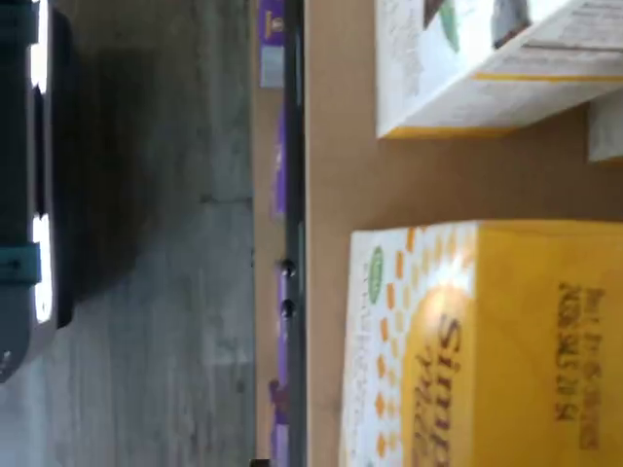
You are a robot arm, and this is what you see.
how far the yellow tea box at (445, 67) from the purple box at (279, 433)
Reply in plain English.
The Euclidean distance from the yellow tea box at (445, 67) to the purple box at (279, 433) measures 601 millimetres.
